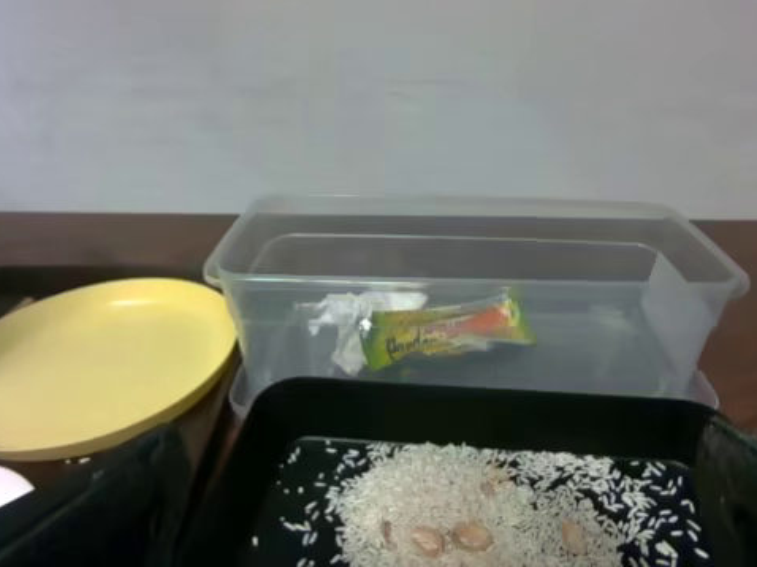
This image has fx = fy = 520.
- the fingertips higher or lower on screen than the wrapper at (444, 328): Lower
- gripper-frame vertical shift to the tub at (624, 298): 0.068 meters down
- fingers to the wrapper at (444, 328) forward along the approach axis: 0.203 meters
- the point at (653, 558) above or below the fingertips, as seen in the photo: Below
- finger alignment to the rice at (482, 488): 0.028 meters right and 0.153 meters down
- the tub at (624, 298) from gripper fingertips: 0.246 meters
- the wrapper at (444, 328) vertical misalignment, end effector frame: 0.087 meters down
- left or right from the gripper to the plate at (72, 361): Left
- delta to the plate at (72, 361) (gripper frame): 0.260 meters left, 0.135 meters down and 0.236 meters forward
